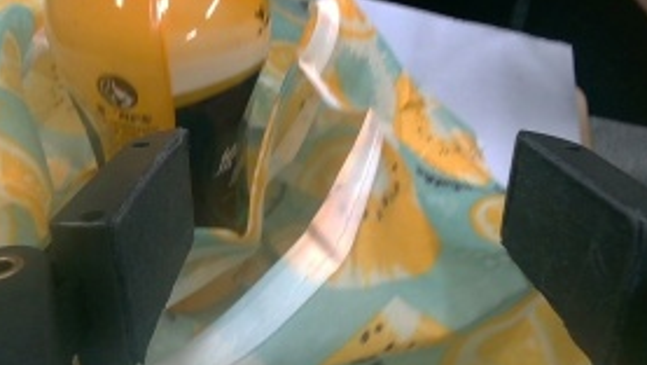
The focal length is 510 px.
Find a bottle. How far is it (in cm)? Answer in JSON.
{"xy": [159, 17], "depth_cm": 11.8}
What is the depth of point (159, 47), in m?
0.120
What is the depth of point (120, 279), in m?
0.072
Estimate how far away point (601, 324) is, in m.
0.077
